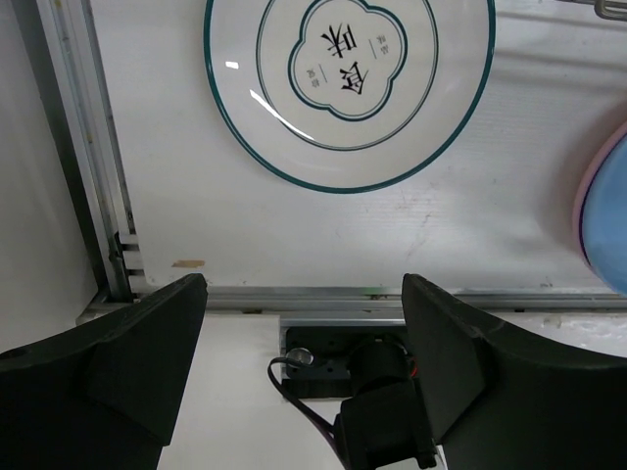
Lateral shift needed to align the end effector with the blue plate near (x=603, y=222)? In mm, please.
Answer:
right 274
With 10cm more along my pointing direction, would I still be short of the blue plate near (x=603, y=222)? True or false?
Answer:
True
